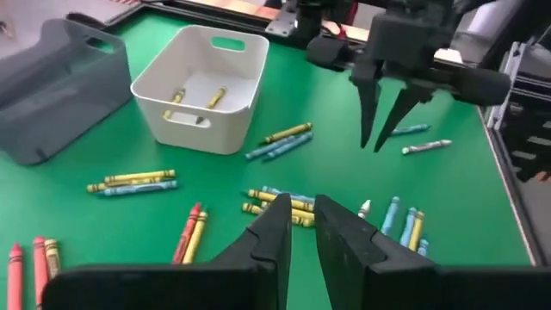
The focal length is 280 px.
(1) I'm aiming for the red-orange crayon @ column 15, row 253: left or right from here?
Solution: left
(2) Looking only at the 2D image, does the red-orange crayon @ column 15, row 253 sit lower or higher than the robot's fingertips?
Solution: lower
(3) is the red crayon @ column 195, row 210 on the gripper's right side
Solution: nope
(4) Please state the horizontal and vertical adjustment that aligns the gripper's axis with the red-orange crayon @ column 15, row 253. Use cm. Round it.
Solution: left by 25 cm / down by 12 cm
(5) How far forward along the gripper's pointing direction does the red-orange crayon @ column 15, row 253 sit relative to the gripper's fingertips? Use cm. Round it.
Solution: 11 cm
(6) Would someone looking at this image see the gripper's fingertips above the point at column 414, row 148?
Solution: nope
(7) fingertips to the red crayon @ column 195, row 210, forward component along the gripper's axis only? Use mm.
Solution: 173 mm
